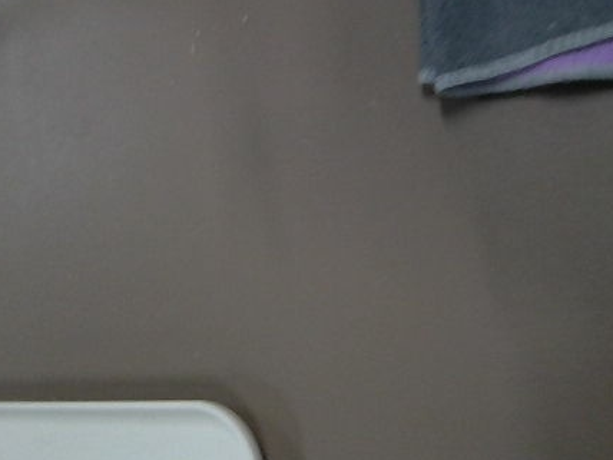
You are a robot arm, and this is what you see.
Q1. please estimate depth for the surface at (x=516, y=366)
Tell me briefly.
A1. Looks like 24.0 cm.

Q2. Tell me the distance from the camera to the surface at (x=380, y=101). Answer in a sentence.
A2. I'd estimate 26.5 cm.

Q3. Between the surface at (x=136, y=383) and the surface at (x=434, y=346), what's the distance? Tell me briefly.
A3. 15.1 cm

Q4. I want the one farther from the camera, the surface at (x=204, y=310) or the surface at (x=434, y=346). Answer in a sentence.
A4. It's the surface at (x=204, y=310).

